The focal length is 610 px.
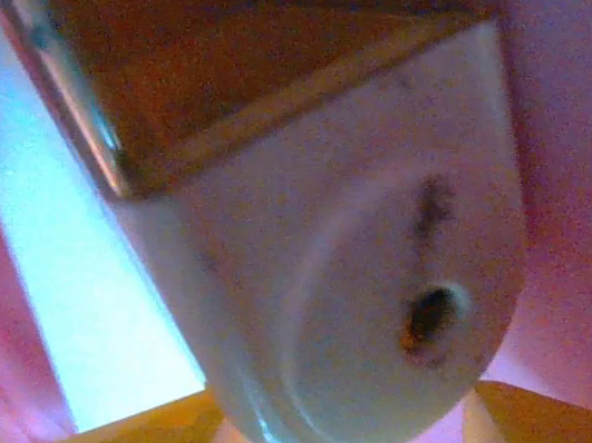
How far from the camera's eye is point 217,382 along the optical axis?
0.220ft

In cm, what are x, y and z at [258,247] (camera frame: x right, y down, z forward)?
(-0.3, 0.2, 5.9)

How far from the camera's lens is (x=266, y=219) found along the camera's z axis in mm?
59

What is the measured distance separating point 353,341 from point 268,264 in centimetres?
1.5

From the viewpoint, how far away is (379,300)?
2.66 inches

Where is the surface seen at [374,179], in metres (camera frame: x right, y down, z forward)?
(0.008, -0.004, 0.062)

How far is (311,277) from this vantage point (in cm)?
6.3

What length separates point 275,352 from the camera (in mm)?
64

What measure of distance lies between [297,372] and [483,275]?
0.026 metres

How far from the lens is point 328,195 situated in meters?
0.060

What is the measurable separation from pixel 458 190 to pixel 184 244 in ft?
0.099

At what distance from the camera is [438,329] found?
0.245 ft

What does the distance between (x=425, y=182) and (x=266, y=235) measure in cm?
1.8

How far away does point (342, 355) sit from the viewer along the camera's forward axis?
0.224 feet

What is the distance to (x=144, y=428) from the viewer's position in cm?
7.9

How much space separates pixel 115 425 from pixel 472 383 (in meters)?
0.047

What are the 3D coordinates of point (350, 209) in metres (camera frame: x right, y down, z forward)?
(0.006, -0.001, 0.062)
